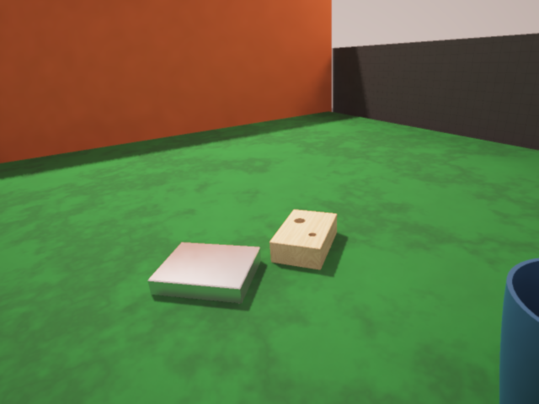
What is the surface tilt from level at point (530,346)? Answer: 85 deg
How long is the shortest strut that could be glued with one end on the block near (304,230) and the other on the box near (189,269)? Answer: 1.0 centimetres
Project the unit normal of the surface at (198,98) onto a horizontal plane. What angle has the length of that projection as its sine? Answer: 90 deg
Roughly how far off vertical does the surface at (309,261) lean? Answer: 0 deg
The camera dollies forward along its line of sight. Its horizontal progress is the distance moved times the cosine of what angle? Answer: 23 deg
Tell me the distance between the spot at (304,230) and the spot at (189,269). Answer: 11.2 centimetres
